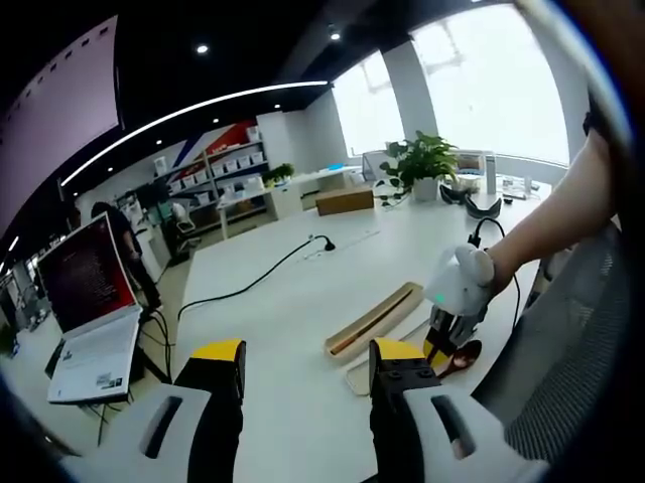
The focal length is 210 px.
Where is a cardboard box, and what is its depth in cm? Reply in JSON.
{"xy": [344, 200], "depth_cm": 108.3}
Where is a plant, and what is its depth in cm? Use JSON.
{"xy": [424, 158], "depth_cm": 91.5}
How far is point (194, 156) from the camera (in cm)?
502.8
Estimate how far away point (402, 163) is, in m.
0.990
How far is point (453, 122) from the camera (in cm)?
211.9
